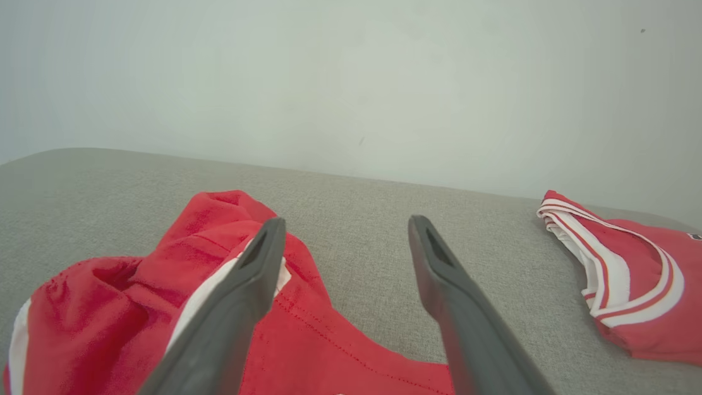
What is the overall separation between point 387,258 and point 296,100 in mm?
399

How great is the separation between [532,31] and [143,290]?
54.3 centimetres

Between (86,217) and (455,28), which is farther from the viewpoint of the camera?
(455,28)

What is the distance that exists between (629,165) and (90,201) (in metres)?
0.75

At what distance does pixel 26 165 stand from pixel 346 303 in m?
0.52

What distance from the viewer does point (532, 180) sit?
523 millimetres

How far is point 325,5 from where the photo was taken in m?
0.49

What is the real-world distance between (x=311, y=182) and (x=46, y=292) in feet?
0.90

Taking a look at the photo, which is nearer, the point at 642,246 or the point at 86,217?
the point at 642,246

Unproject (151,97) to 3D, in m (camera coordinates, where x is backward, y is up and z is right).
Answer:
(-0.644, 0.205, -0.403)

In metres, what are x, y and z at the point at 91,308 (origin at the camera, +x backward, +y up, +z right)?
(-0.165, -0.061, -0.142)

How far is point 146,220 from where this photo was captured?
31.4 centimetres

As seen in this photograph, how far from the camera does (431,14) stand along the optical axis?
462 mm

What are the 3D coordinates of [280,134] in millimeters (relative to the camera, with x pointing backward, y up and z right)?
(-609, 121, -135)

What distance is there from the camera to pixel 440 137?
1.752 feet

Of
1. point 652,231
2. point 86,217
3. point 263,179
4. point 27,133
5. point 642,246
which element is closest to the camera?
point 642,246

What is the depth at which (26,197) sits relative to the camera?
353 millimetres

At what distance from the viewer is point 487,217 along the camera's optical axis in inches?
13.38

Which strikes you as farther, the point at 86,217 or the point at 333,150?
the point at 333,150

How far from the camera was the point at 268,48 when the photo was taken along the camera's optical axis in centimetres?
54.4

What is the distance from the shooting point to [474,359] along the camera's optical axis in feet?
0.20

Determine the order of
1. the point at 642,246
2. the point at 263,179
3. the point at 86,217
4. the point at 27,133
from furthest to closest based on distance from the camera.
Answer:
the point at 27,133, the point at 263,179, the point at 86,217, the point at 642,246

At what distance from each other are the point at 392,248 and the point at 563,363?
15.3 cm
